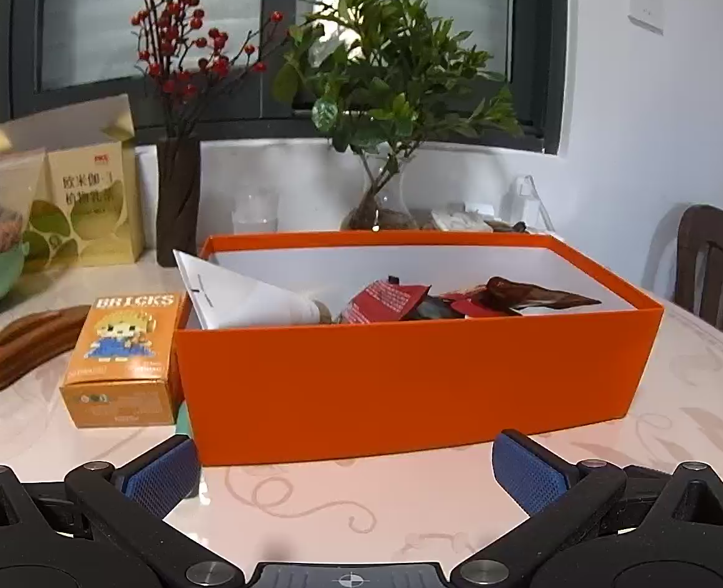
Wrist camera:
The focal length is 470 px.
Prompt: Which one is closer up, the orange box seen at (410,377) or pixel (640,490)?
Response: pixel (640,490)

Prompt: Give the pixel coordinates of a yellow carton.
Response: (98,208)

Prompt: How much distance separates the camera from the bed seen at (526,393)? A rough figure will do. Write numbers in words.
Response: not in view

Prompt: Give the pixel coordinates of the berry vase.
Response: (179,202)

